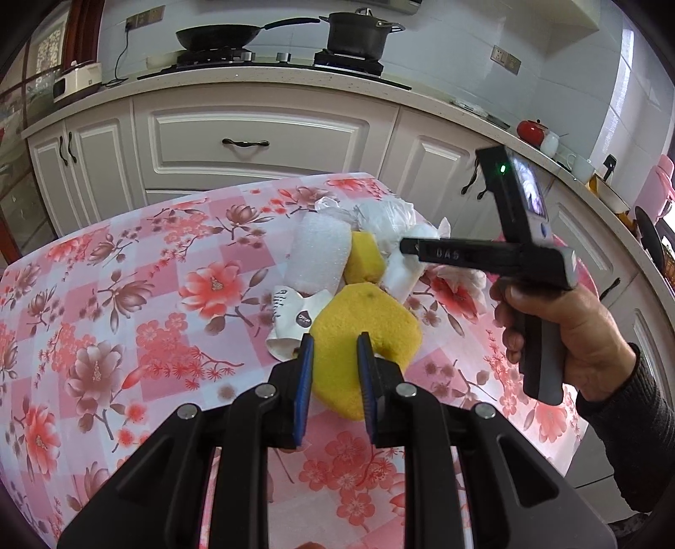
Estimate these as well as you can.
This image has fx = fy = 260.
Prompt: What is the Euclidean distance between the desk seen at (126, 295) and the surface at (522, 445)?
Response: 33.3 centimetres

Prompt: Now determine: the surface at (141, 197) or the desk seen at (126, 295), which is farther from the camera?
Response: The surface at (141, 197)

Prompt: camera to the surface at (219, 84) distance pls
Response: 45.3 centimetres

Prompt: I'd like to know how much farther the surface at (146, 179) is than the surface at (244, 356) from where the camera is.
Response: 41.4 centimetres

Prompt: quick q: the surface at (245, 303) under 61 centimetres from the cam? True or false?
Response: True

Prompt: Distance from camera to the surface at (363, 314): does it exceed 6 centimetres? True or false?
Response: True

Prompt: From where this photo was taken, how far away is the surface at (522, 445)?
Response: 4.6 centimetres

